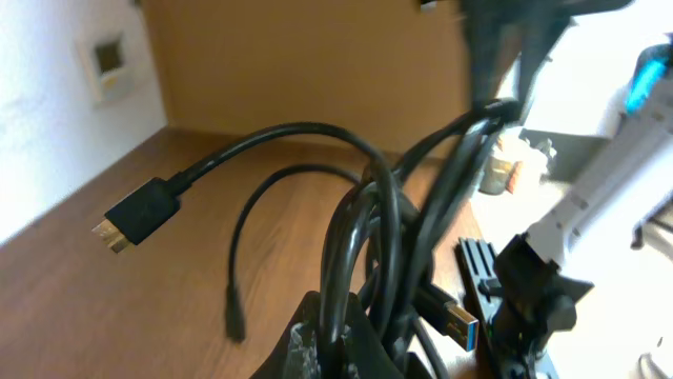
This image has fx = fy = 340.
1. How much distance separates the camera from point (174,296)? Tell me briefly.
48.3 cm from the camera.
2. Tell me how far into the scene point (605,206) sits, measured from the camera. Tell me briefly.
I'd estimate 31.1 cm.
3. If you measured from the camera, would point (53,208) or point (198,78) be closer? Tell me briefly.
Point (53,208) is in front.
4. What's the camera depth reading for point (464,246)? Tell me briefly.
I'd estimate 59.4 cm.
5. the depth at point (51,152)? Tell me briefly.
Roughly 60.7 cm from the viewpoint.
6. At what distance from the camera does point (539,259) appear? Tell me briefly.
35.9 cm, roughly.
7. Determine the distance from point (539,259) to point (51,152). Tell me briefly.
Straight line: 78.4 cm.
